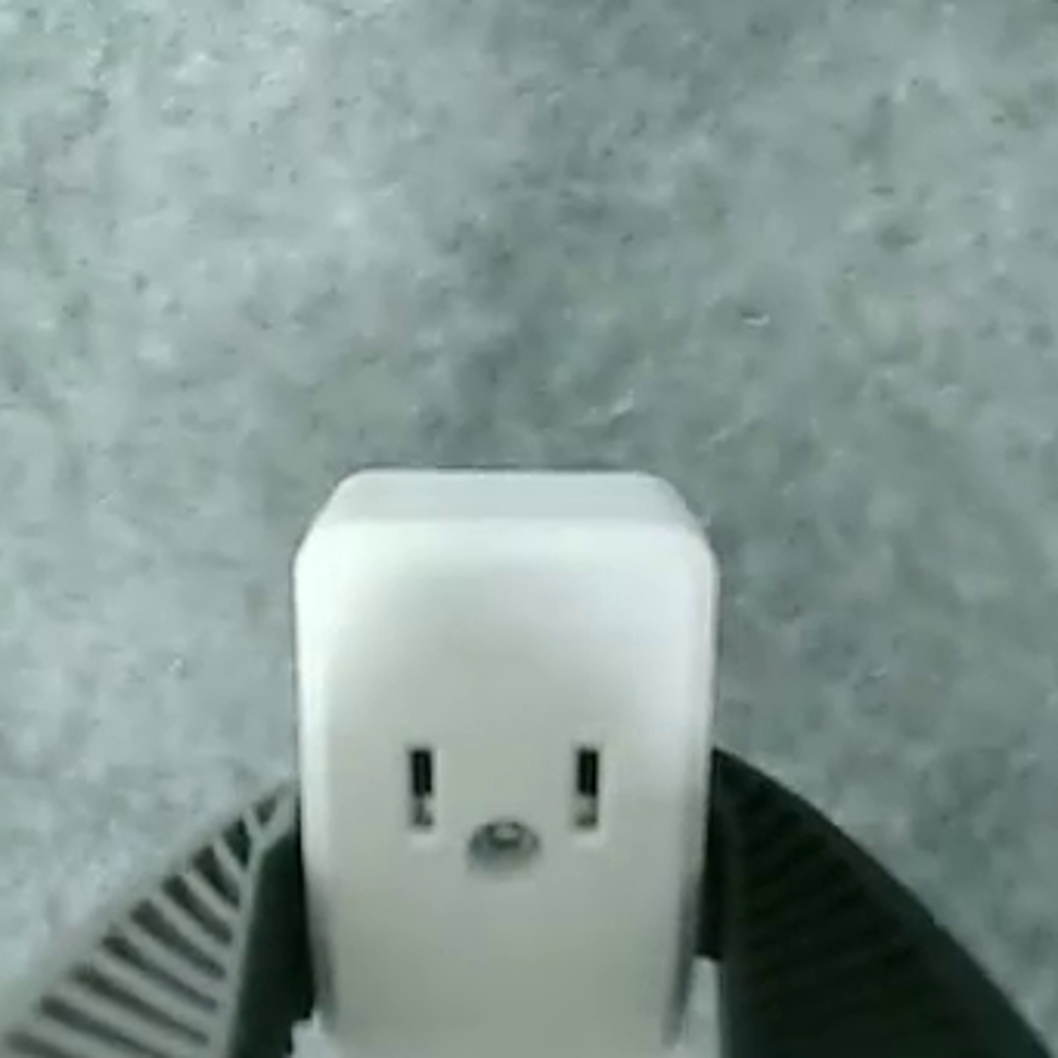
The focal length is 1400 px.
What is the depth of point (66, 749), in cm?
20.6
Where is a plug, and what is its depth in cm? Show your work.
Location: (507, 631)
Opposite edges: (302, 834), (702, 834)
Apparent span = 702 − 302 = 400 px
Actual span ≈ 3.0 cm
Depth = focal length × actual span / apparent span = 1400 × 3.0 / 400 = 10.5 cm
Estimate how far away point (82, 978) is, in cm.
9.0
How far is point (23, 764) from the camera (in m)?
0.209
